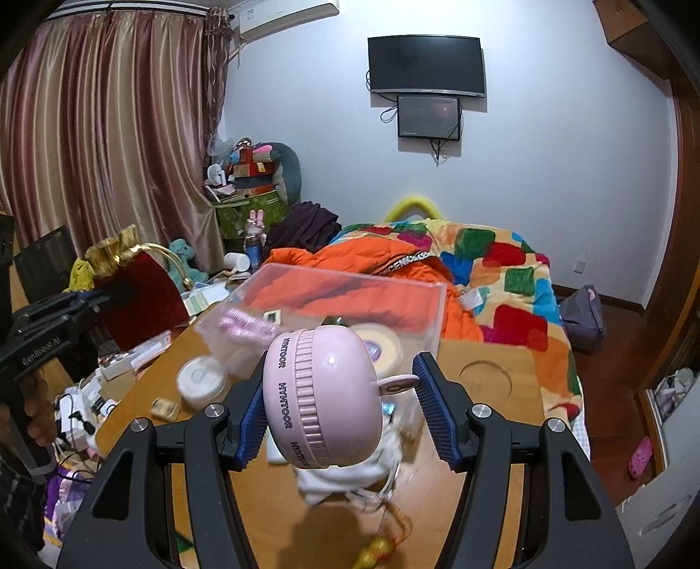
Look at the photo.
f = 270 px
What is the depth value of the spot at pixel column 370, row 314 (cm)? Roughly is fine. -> 36 cm
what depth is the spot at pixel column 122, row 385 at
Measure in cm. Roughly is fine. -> 59 cm
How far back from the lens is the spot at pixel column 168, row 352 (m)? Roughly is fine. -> 0.34 m
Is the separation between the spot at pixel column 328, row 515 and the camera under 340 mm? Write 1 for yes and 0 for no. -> 1
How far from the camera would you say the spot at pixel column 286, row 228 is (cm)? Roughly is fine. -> 111 cm
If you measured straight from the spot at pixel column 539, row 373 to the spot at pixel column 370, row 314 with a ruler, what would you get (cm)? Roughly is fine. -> 39 cm
